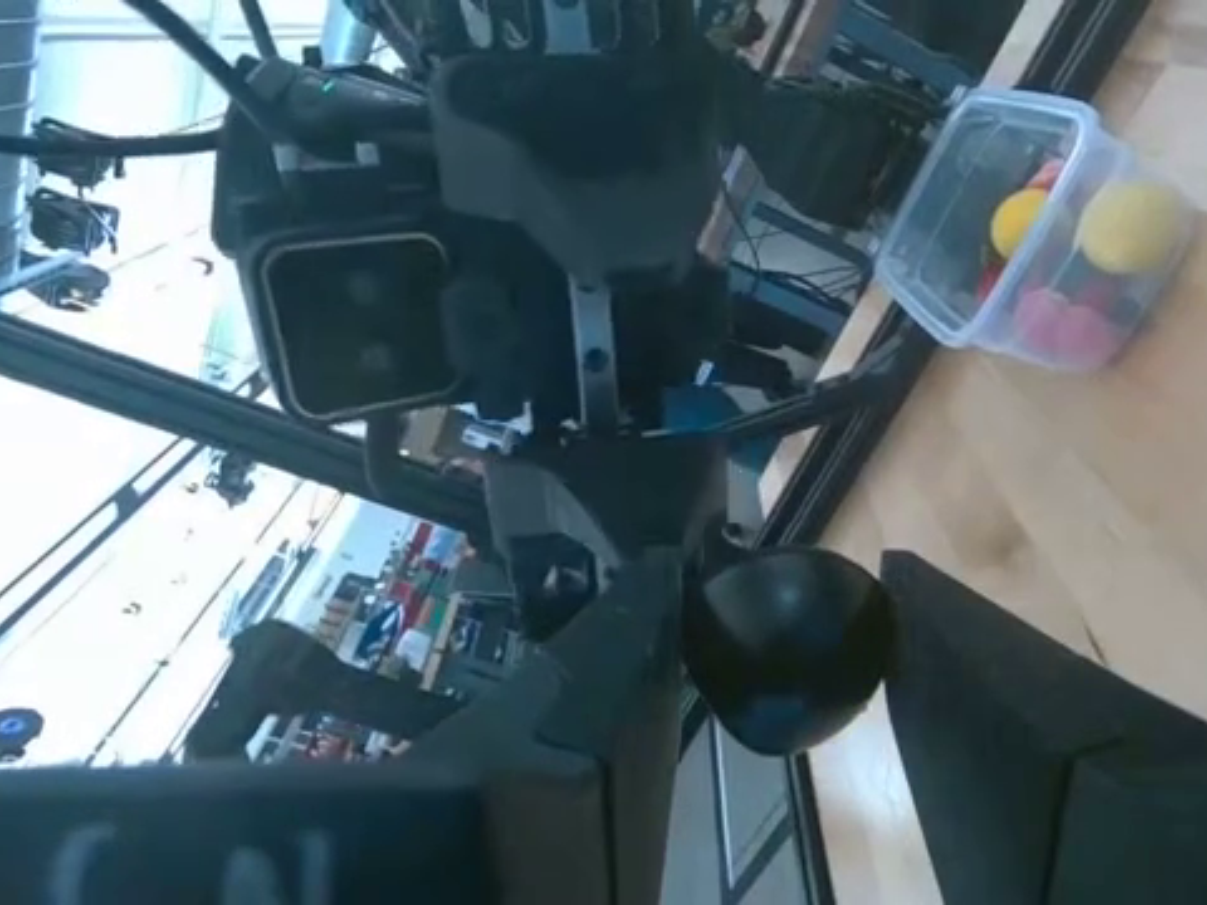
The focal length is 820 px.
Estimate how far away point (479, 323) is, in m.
0.210
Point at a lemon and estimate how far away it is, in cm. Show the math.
Position in the image: (1132, 222)
Edge pixels: (1130, 182), (1130, 272)
Size in pixels = 272 − 182 = 90 px
Physical size ≈ 4.1 cm
Distance from the camera = focal length × physical size ÷ size in pixels = 820 × 4.1 ÷ 90 = 37.4 cm
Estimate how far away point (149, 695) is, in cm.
314.5
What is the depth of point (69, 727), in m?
3.009
